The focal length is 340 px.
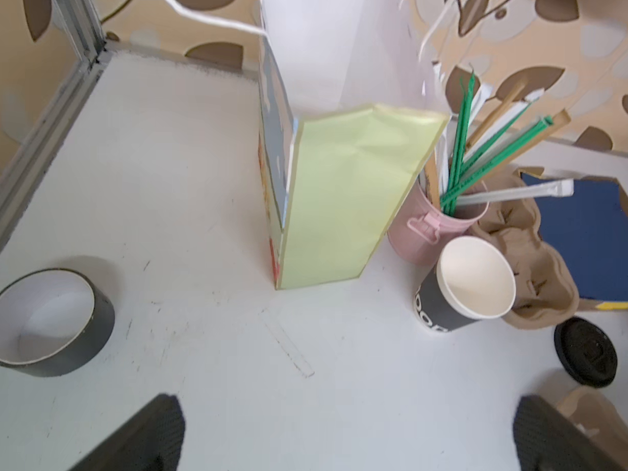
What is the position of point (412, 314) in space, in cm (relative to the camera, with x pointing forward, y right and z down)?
(43.9, 13.1, 9.6)

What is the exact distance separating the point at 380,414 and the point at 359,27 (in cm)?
39.6

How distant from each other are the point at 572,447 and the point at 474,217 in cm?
37.8

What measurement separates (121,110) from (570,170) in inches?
31.15

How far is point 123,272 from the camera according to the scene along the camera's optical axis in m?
0.42

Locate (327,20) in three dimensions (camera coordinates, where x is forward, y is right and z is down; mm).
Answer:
(351, 15, -212)

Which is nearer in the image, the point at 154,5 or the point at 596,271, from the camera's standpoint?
the point at 596,271

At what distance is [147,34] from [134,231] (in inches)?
13.95

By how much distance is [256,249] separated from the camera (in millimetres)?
452

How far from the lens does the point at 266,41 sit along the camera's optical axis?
25.6 centimetres

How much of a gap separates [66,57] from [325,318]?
56.7cm

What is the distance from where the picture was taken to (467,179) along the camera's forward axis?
0.40 m

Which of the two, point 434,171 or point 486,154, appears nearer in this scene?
point 434,171

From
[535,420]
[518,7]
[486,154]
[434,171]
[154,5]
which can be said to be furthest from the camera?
[154,5]

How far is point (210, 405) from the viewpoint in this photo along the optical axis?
36.8 cm

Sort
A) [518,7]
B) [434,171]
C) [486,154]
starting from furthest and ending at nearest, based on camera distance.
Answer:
1. [518,7]
2. [486,154]
3. [434,171]

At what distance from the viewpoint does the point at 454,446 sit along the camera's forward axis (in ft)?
1.23

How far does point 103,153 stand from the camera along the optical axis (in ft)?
1.60

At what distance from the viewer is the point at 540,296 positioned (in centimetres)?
43.9

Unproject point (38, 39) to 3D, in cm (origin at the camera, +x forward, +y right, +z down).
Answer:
(52.0, -38.7, -26.2)

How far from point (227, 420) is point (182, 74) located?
1.603 ft

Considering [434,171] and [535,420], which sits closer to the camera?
[535,420]

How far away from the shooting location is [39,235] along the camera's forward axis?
1.392 ft
